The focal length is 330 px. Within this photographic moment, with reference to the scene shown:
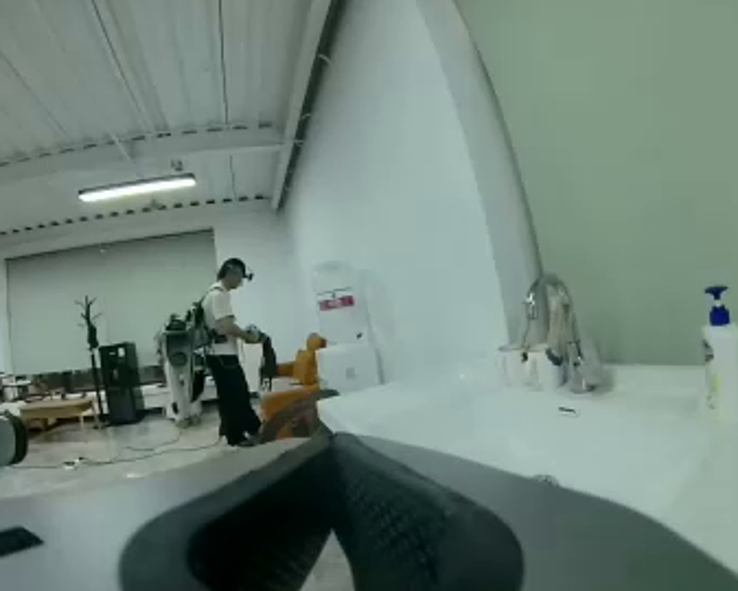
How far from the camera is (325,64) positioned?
200.8cm

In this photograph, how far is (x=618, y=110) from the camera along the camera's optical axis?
0.627m

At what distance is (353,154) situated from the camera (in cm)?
180.6

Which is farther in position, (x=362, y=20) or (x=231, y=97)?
(x=231, y=97)

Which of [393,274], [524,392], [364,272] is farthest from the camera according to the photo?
[364,272]

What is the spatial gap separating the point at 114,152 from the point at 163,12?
164.7 cm

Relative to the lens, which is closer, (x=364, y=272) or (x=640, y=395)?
(x=640, y=395)

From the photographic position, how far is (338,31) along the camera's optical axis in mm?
1689

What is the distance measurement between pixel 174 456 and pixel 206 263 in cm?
238.0

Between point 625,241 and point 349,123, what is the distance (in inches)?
62.45

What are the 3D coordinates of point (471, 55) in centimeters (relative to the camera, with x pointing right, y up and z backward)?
(38.3, 84.8, -99.9)

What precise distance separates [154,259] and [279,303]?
1.742 meters

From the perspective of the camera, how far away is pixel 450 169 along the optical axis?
40.72 inches

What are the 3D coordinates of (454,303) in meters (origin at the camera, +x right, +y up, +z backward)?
(0.296, -0.028, -1.140)

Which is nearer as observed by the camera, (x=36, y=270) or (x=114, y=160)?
(x=114, y=160)

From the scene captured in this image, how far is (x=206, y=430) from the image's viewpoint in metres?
3.209

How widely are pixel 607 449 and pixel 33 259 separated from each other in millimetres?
5580

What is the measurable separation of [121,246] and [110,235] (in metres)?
0.211

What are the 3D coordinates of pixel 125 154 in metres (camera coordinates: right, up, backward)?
(-2.195, 1.265, -2.397)

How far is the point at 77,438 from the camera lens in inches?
110.61

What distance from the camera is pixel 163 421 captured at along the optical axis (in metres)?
3.556

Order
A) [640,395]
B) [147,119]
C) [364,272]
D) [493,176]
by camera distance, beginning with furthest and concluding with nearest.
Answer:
[147,119], [364,272], [493,176], [640,395]

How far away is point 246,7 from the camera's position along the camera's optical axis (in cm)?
149.6
